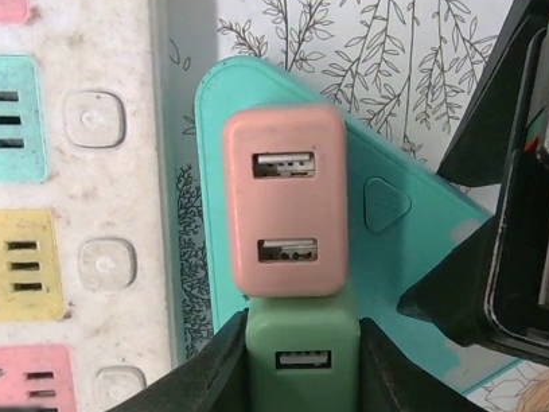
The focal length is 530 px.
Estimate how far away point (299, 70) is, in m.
0.18
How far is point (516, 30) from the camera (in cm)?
11.9
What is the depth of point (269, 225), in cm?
11.0
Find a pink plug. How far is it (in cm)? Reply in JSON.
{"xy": [283, 201], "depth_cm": 10.8}
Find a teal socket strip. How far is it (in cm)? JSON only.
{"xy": [417, 228], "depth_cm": 15.8}
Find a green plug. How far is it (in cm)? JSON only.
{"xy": [303, 396], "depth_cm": 11.8}
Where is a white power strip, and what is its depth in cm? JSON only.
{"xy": [27, 167], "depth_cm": 14.9}
